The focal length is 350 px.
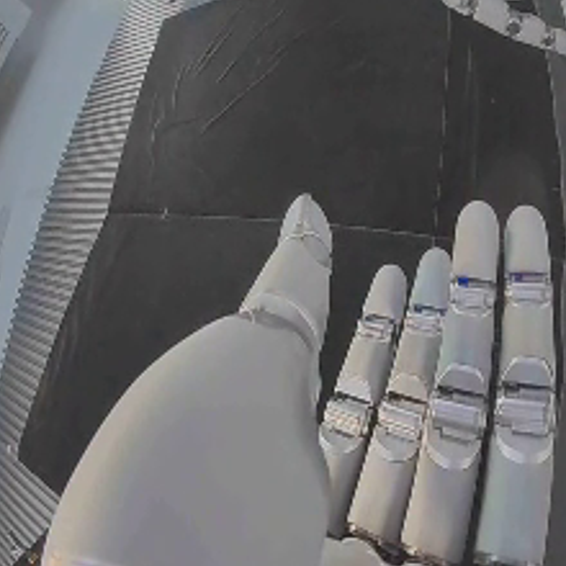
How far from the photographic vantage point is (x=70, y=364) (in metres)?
0.965

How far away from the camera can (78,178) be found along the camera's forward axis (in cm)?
129.1

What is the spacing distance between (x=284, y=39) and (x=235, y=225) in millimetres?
512

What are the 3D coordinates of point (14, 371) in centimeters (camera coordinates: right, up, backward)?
(-113.4, -27.2, -118.1)

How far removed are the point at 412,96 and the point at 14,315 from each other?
165.6 centimetres

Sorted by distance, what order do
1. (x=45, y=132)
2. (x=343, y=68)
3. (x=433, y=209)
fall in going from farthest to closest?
(x=45, y=132) > (x=343, y=68) > (x=433, y=209)

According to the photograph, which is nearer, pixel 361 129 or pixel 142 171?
pixel 361 129

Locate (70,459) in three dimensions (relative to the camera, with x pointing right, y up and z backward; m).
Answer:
(-0.629, -0.404, -0.852)

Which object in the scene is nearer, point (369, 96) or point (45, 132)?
point (369, 96)

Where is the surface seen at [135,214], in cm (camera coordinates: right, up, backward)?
(-46.3, 17.9, -103.3)

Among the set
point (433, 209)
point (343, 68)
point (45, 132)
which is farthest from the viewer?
point (45, 132)

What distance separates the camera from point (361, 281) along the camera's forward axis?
0.719 m

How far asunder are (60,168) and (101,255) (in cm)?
64.4

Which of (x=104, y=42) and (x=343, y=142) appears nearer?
(x=343, y=142)

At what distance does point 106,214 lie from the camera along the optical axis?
3.611 ft

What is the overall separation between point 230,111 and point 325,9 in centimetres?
39.8

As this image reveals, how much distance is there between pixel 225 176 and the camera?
92.8cm

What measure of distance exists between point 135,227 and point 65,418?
1.719 feet

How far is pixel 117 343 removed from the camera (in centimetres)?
91.8

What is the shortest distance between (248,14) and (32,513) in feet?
5.347

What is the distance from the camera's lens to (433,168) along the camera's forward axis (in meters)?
0.731

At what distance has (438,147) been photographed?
2.421 ft

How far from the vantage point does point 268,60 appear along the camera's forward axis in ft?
3.237
